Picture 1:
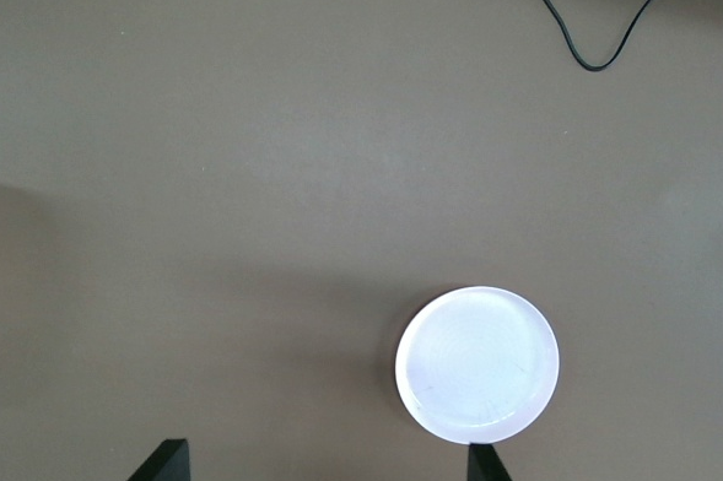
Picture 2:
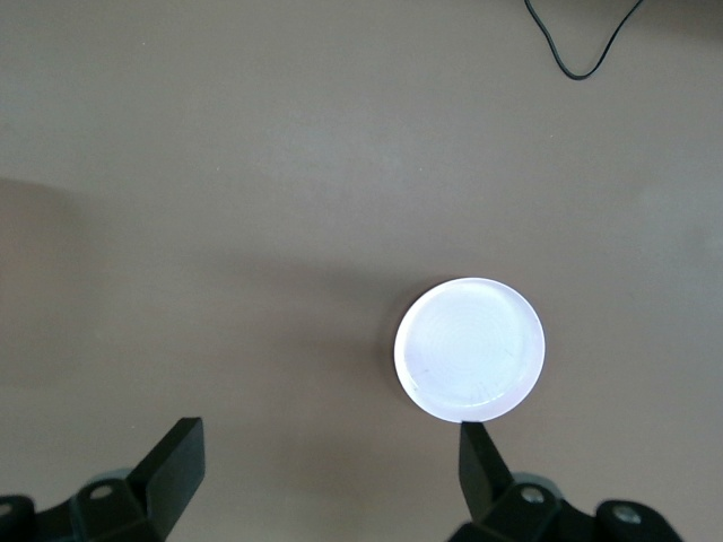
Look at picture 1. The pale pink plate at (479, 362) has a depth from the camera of 550 millimeters.
